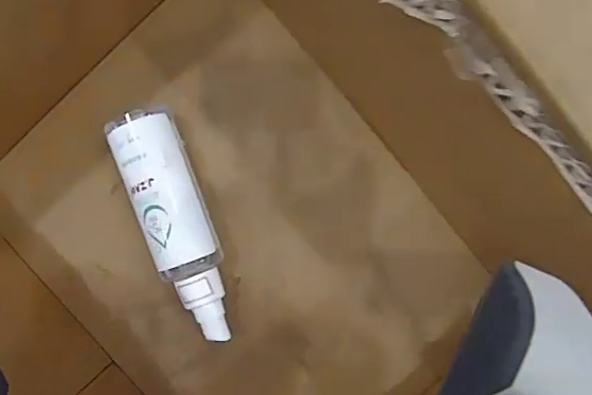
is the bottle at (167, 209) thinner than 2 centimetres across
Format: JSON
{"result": false}
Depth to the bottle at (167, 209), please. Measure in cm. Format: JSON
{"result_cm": 27.5}
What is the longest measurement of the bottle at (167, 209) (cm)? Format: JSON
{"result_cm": 13.6}
